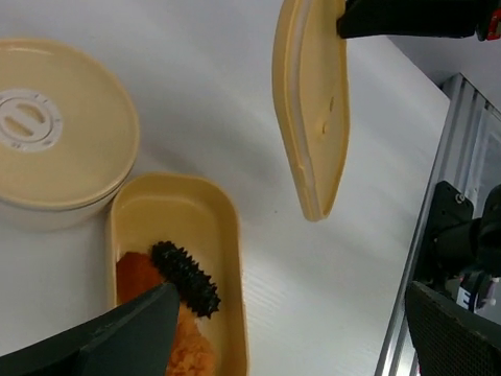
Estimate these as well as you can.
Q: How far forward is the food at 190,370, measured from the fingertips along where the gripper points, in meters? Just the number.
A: 0.039
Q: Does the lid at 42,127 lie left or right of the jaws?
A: left
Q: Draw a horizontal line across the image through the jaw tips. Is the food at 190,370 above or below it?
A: below
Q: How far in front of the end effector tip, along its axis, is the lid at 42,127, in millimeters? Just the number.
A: 138
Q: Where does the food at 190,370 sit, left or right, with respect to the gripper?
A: left
